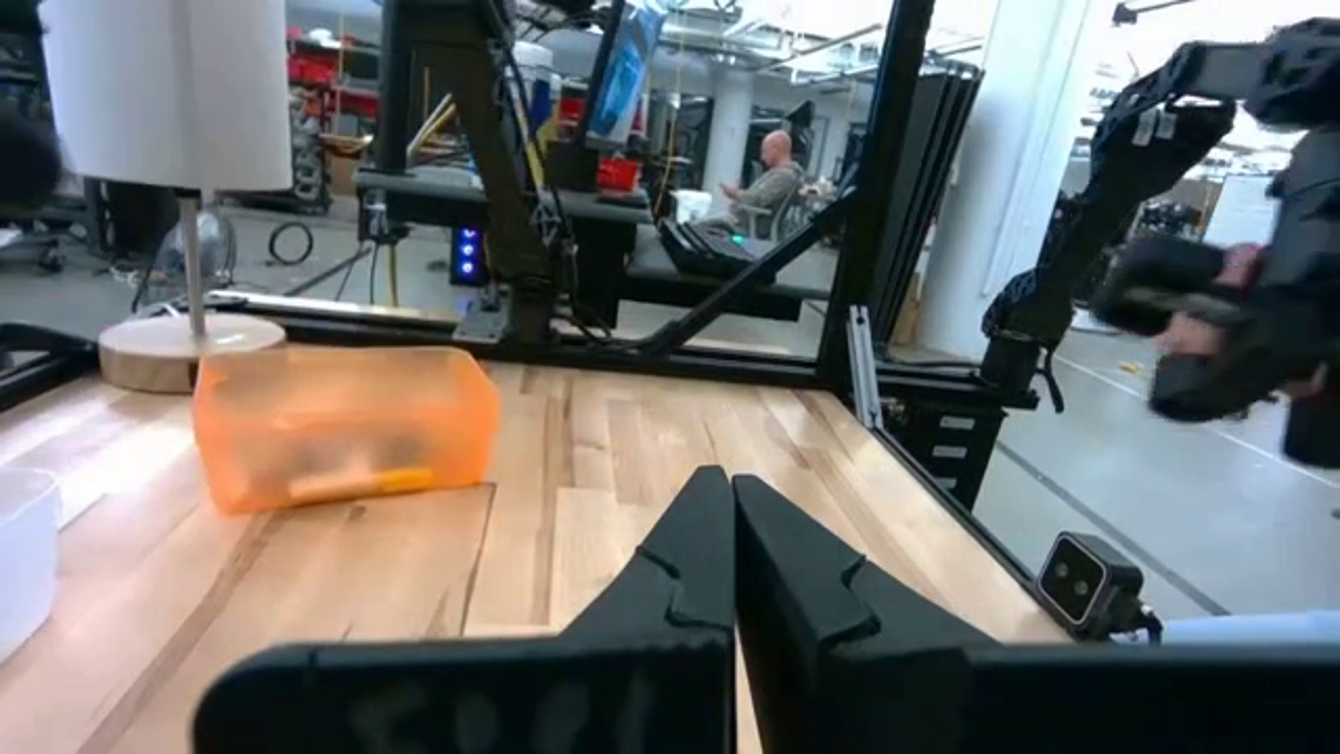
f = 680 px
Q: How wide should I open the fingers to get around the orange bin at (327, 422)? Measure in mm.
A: Something like 98 millimetres.
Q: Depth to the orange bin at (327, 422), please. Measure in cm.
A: Roughly 41.9 centimetres.
